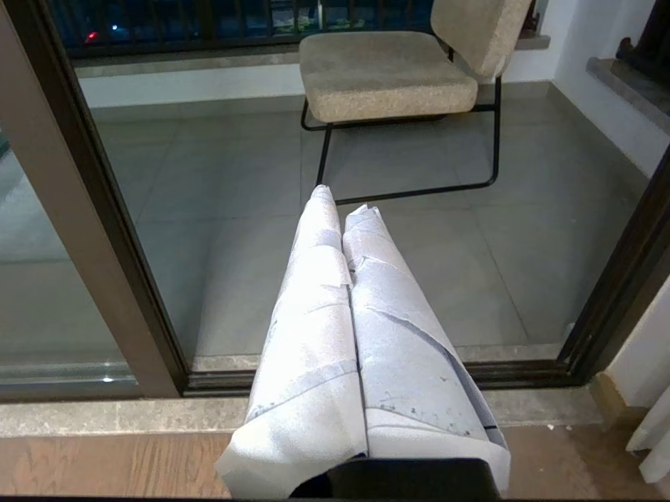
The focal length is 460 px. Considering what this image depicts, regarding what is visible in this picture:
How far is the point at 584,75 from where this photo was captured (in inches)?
82.04

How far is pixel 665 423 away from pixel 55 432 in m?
1.242

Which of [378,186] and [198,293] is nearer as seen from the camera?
[198,293]

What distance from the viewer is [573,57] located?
2.134 m

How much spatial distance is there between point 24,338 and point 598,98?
228.6 centimetres

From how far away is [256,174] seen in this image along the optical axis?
5.997ft

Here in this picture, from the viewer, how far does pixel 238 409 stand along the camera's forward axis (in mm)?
1066

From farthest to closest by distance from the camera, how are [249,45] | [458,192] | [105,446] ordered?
[249,45] > [458,192] > [105,446]

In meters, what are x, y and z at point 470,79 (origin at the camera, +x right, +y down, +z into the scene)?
(0.429, -0.551, 1.528)

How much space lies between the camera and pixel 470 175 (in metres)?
1.816

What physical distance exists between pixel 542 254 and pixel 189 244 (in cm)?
114.2

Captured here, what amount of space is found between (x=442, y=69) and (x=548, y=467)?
4.001 ft

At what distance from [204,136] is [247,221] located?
642mm

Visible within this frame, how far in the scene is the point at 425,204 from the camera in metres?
1.686

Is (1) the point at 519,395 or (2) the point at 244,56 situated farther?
(2) the point at 244,56

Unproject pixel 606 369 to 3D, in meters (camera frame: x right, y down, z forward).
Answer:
(0.589, 0.260, 1.043)

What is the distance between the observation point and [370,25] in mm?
2171

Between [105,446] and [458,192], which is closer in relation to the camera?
[105,446]

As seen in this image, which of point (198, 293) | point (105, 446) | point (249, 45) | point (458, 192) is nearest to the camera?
point (105, 446)

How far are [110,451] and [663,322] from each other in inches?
44.37

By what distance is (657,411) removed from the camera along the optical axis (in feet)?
2.802

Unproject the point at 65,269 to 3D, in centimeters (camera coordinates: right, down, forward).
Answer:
(-85.4, 5.8, 140.2)

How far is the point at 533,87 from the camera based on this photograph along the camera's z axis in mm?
2264
